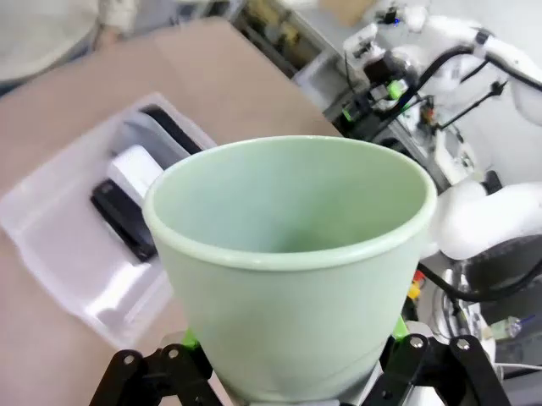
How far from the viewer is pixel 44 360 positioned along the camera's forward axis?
0.254m

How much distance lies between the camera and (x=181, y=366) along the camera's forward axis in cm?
8.7

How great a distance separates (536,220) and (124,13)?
96.9cm

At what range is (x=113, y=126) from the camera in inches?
14.43

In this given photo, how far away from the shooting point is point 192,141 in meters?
0.386

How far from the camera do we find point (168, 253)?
0.216 feet

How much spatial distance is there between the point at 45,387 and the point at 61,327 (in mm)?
81

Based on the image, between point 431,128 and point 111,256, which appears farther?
point 431,128

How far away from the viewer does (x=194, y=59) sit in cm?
61.2

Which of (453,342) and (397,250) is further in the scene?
(453,342)

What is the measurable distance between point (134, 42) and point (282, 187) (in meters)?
0.610

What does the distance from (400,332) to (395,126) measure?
1607mm

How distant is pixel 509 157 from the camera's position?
252.6cm

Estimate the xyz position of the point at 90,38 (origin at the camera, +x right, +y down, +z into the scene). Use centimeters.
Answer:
(-38.5, -36.1, 50.2)

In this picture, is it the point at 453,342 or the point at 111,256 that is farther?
the point at 111,256

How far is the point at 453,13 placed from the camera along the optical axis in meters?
1.960

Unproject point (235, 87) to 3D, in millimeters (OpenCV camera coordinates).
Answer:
(-80, -267, 642)

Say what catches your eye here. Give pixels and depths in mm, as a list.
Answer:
- cup (292,263): 53 mm
